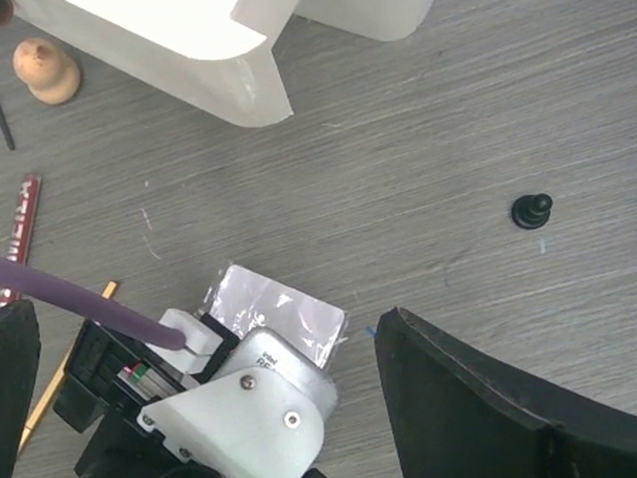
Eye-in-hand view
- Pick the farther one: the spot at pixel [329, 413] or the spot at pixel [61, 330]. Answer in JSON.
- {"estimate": "spot at pixel [61, 330]"}
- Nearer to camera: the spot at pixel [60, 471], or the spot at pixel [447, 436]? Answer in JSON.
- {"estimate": "spot at pixel [447, 436]"}
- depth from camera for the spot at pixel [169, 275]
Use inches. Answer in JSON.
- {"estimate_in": 15.9}
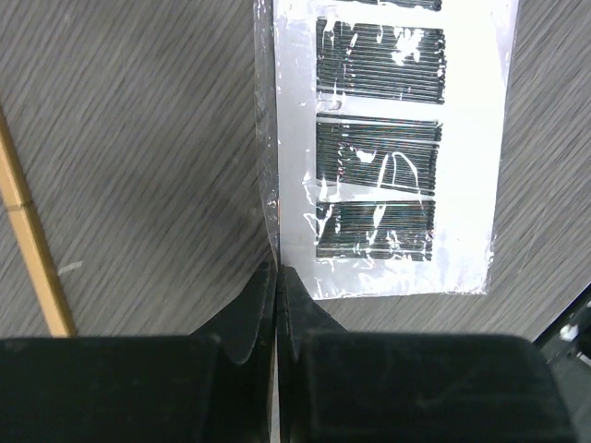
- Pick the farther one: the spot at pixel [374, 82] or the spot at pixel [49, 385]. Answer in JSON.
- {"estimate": "spot at pixel [374, 82]"}
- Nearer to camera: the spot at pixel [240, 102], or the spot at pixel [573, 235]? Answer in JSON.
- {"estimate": "spot at pixel [240, 102]"}
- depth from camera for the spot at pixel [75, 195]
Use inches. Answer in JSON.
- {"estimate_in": 5.3}
